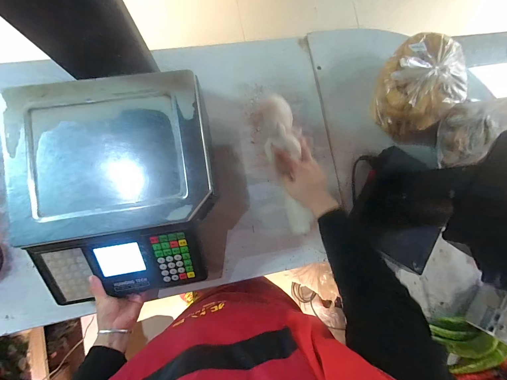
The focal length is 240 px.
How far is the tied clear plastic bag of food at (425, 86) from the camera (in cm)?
63.9
